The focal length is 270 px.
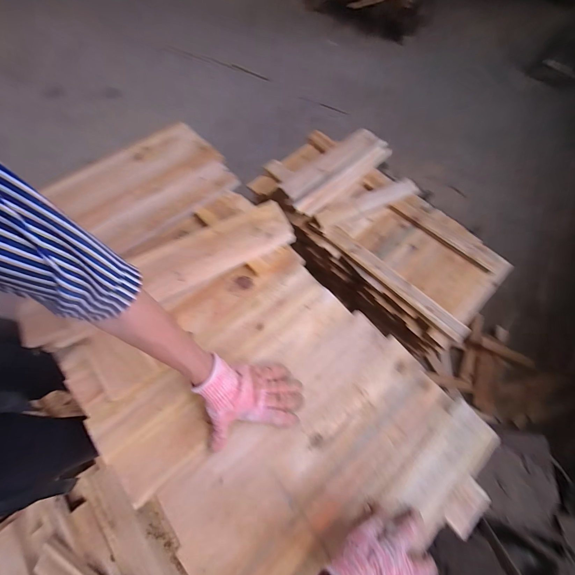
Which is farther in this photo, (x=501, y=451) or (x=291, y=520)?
(x=501, y=451)

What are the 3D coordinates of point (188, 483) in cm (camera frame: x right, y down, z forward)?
(-15.7, 30.9, 42.5)

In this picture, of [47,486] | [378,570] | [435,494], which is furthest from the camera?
[47,486]

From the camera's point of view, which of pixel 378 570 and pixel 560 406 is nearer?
pixel 378 570

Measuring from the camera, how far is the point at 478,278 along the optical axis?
1036 mm

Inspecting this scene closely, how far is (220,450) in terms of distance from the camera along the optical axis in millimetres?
447

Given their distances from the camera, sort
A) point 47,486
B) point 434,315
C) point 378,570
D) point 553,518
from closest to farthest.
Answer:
point 378,570, point 47,486, point 434,315, point 553,518

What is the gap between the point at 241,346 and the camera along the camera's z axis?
0.517 meters

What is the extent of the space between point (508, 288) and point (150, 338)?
2.313m

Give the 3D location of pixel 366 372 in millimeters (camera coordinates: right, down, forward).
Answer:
(149, 161, 510)

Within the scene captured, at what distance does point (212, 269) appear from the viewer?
533mm

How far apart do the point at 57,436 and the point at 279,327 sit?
0.469m

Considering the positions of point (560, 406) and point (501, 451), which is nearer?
point (501, 451)

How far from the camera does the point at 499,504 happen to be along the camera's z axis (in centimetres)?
124.6

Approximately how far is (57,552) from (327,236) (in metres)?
1.188

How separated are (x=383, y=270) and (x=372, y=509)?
2.498 ft

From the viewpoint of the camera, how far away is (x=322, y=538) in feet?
1.331

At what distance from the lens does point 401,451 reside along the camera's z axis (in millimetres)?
466

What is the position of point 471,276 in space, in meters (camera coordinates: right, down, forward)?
(0.713, -0.043, 1.045)

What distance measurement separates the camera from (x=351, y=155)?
1.113 m

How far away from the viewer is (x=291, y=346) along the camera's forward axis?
0.523 metres

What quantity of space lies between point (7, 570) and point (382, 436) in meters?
1.048

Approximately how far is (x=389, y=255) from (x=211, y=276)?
759 mm
